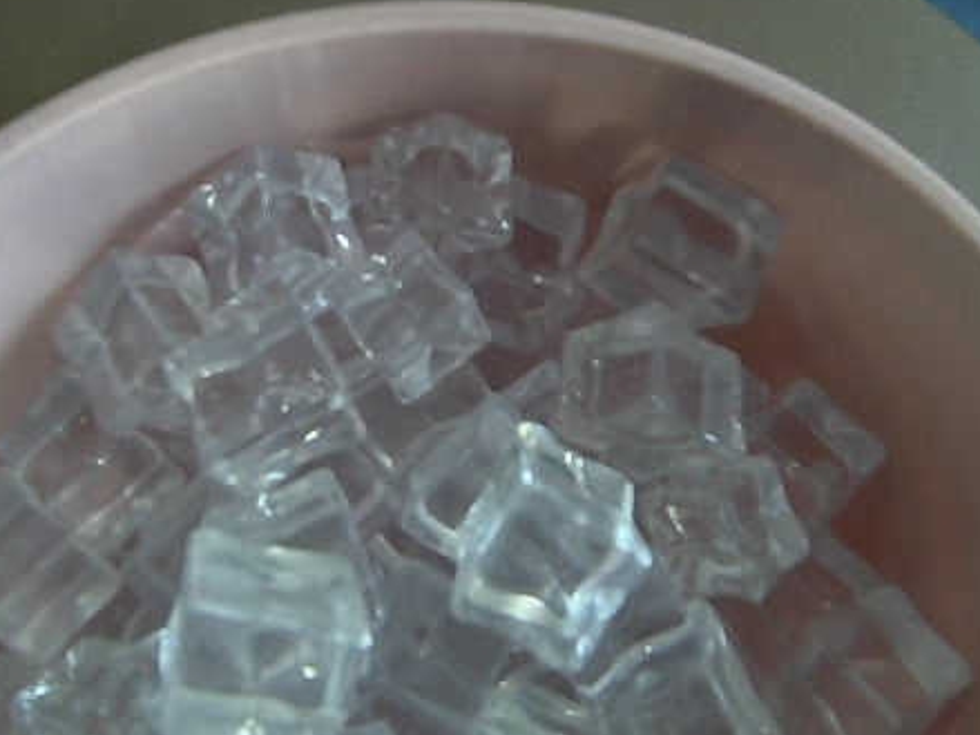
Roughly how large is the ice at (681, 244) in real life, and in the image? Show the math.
True span: about 2.7 cm
Edge pixels: (606, 212), (760, 278)
Apparent span = sqrt((760 - 606)^2 + (278 - 212)^2) = 168 px
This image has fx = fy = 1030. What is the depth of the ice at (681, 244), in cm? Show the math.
Distance from the camera = focal length * true span / apparent span = 1030 * 2.7 / 168 = 16.6 cm
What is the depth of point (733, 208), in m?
0.164
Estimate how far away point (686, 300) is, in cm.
17.3
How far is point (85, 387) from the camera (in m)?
0.178
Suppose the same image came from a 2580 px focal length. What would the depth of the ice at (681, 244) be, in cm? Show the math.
Distance from the camera = focal length * true span / apparent span = 2580 * 2.7 / 168 = 41.5 cm
